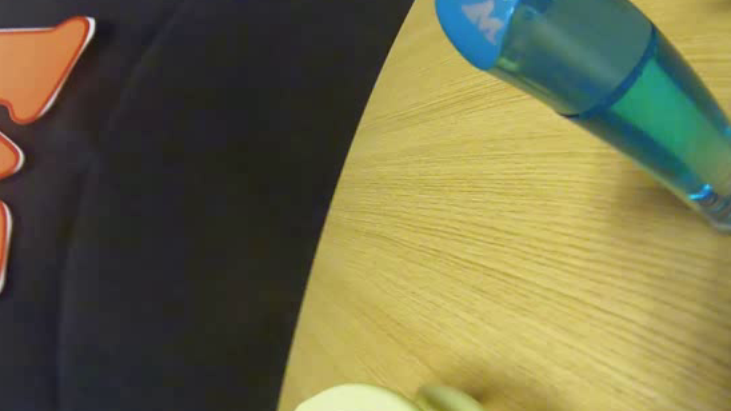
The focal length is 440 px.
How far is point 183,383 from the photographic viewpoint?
43.2 cm

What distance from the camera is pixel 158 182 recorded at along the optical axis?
0.422m

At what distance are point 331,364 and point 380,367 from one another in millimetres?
96

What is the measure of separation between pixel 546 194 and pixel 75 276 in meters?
0.453

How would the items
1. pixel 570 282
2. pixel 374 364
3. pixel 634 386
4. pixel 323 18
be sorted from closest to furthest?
pixel 634 386 < pixel 570 282 < pixel 374 364 < pixel 323 18

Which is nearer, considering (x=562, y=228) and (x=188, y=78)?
(x=562, y=228)

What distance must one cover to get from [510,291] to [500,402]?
0.084 meters

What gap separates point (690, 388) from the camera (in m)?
0.134

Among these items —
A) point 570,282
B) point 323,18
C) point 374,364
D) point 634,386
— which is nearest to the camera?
point 634,386

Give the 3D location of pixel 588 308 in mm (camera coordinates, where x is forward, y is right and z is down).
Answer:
(206, 124, 60)

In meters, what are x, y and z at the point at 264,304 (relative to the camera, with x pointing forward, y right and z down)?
(0.485, -0.122, 0.128)

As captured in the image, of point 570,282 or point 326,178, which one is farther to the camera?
point 326,178

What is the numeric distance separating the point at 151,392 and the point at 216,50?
17.64 inches

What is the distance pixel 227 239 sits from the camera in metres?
0.459

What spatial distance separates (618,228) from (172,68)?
17.79 inches

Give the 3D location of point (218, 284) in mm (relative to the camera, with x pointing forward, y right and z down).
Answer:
(455, -168, 93)

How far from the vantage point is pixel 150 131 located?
1.359 ft

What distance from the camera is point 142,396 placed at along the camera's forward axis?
0.407 m

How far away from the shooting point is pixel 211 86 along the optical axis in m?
0.441

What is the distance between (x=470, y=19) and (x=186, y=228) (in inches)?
16.43

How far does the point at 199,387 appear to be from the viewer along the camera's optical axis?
442 mm

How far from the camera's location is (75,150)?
0.377 metres

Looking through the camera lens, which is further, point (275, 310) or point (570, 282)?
point (275, 310)
